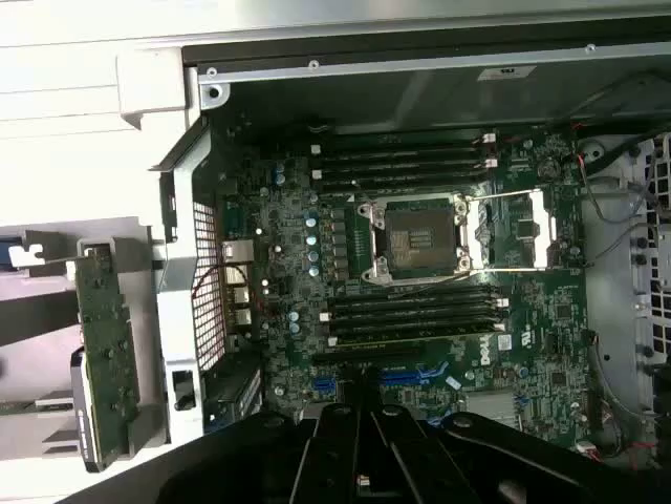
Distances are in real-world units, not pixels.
1. Please estimate how far the point at <87, 233> lies from the point at <569, 402>. No need to be exact. Say it as you would aloud.
Forty-five centimetres
2. what depth is the point at <87, 233> at
No need to be exact. Say it as you would aloud.
Thirty-six centimetres
3. Distance of the point at <77, 93> relative to the point at <572, 339>? No need to be exact. Say it as you would aloud.
Forty-nine centimetres
4. Depth estimate for the point at <312, 130>, please. No need to be exact. Say it as you would aloud.
Thirty-three centimetres
